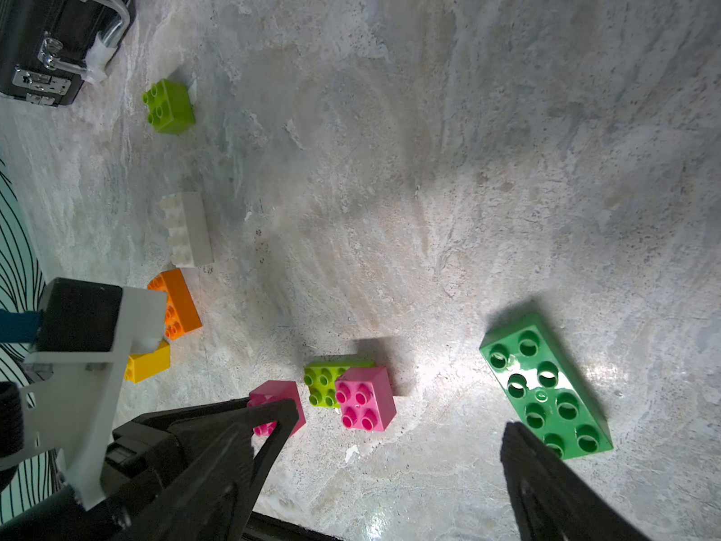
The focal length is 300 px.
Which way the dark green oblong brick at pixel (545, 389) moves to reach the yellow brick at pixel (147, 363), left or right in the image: left.
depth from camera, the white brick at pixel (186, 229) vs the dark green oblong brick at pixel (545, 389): farther
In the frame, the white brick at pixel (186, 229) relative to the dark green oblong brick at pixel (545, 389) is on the left.
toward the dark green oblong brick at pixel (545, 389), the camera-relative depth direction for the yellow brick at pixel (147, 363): closer
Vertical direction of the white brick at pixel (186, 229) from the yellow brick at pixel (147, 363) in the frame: up
